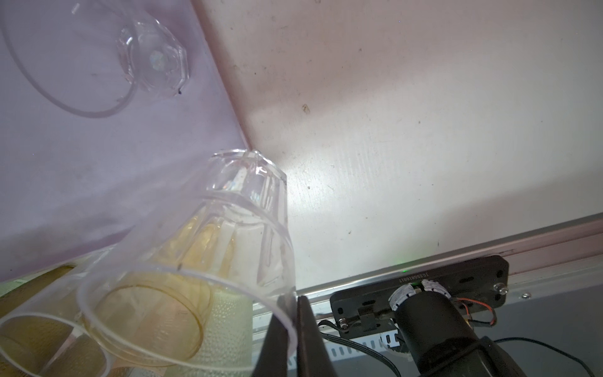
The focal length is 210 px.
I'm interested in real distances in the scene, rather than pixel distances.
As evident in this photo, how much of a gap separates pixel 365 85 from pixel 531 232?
237 millimetres

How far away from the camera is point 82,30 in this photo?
0.515ft

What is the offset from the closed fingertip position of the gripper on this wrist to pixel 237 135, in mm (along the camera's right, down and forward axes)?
(-45, -94, 91)

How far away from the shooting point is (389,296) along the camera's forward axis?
0.225 m

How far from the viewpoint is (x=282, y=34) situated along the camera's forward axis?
160 mm

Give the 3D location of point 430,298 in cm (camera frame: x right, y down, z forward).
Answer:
(13.4, 9.8, 19.9)

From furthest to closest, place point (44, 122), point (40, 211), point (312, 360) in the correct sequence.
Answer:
point (40, 211) → point (44, 122) → point (312, 360)

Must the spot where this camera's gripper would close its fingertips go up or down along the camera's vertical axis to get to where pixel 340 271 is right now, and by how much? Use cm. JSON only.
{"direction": "down", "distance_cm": 4.1}

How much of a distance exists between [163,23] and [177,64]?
0.025 meters

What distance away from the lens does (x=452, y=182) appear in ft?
0.669

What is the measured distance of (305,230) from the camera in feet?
0.736

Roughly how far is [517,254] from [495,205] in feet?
0.230

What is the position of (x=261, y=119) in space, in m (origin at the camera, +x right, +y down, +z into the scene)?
(-0.024, -0.056, 0.183)

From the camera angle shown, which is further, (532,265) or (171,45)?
(532,265)

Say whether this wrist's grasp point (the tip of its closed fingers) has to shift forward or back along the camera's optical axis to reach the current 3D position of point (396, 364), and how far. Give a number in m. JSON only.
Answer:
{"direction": "forward", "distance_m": 0.073}

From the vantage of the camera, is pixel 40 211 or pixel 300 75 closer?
pixel 300 75

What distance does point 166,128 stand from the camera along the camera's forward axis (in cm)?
18.3

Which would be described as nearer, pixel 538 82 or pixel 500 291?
pixel 538 82

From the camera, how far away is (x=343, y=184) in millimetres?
205

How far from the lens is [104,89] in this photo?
0.172 meters

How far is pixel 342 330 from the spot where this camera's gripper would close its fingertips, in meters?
0.214

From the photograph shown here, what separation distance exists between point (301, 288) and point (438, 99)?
0.751ft

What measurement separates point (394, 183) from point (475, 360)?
0.427ft

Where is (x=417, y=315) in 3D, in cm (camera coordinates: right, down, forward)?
(11.8, 11.0, 19.4)

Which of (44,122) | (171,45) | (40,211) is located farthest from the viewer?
(40,211)

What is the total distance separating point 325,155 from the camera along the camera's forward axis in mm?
194

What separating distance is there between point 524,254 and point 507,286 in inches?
1.65
